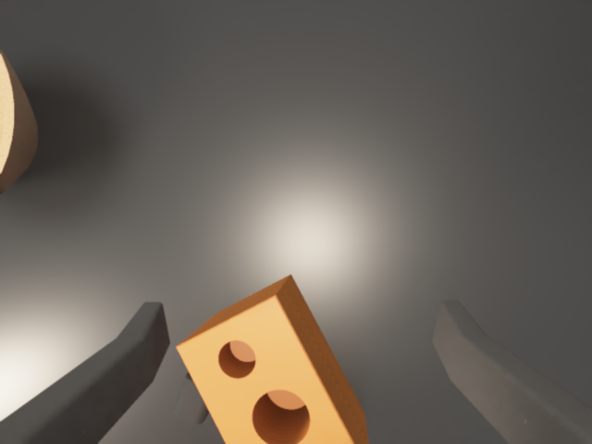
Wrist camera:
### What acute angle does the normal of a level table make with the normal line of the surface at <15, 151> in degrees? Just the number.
65

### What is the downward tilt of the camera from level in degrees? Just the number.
84

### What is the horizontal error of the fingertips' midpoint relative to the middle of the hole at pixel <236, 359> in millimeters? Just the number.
32

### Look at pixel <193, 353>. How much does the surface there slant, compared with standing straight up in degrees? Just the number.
90

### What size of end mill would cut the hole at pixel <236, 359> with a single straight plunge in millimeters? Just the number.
15

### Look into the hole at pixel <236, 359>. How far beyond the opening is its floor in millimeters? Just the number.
17

